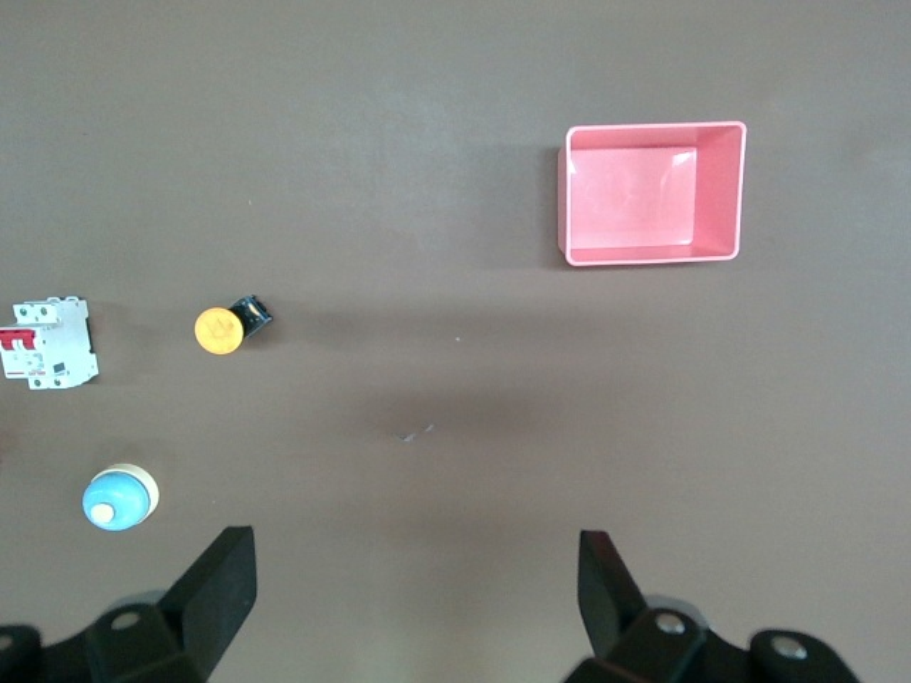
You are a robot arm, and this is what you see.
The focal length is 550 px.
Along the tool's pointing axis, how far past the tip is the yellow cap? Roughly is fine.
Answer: 29 cm
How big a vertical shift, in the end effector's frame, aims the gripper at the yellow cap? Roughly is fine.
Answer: up: 4 cm
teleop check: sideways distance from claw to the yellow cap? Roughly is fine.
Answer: left: 18 cm
